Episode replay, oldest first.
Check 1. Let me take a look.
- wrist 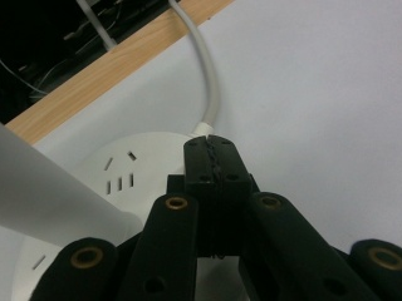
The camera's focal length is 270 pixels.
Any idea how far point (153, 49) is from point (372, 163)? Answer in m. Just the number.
0.220
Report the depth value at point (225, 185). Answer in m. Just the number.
0.077
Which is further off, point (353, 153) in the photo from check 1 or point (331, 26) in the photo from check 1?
point (331, 26) in the photo from check 1
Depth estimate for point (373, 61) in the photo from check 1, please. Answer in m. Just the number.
0.161
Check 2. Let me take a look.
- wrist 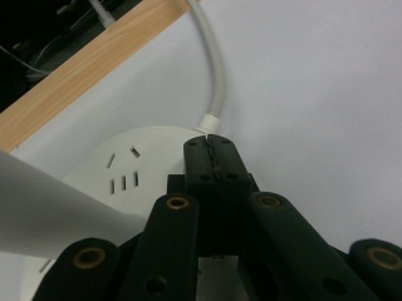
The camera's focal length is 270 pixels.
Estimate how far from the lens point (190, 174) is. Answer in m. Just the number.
0.083
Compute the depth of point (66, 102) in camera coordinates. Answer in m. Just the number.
0.250
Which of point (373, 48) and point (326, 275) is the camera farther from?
point (373, 48)
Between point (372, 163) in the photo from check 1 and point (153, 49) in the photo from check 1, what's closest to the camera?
point (372, 163) in the photo from check 1
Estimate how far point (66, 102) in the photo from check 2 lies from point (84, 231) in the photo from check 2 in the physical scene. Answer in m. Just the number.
0.207
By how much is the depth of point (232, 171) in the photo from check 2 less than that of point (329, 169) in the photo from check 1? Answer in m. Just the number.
0.052
